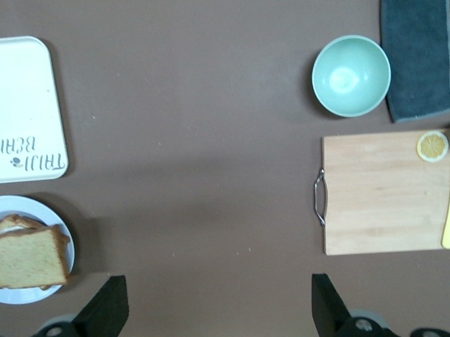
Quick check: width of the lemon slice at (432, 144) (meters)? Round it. I'd estimate 0.06 m.
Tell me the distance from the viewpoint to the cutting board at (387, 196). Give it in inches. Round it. 24 in from the camera.
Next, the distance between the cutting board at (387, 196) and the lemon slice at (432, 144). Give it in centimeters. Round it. 13 cm or so.
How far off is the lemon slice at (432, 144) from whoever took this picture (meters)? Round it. Its depth is about 0.58 m.
